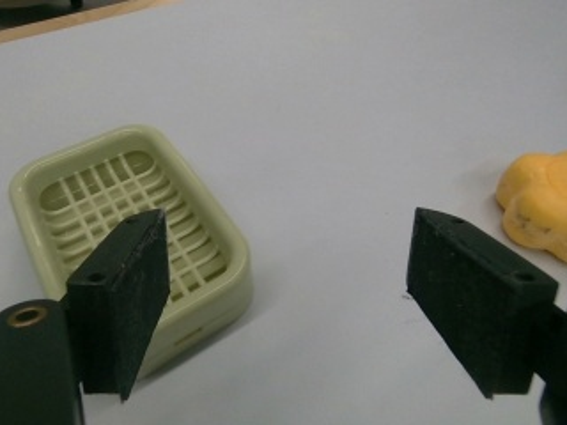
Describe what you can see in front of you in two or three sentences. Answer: I'm looking down at a pale, smooth surface with a light green slatted dish on the left. A lumpy yellow-orange object is partly in view at the right edge. Two dark gripper fingers reach in from the left and right sides near the bottom.
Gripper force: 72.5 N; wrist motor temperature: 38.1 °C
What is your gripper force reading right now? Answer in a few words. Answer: It's 72.5 N.
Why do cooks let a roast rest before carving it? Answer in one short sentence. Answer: Resting helps the meat keep more of its juices when it's cut.
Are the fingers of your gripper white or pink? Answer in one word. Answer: Black.
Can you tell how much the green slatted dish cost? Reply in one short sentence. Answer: No, I can't tell its price from the photo.
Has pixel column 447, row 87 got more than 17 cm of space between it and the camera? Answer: yes
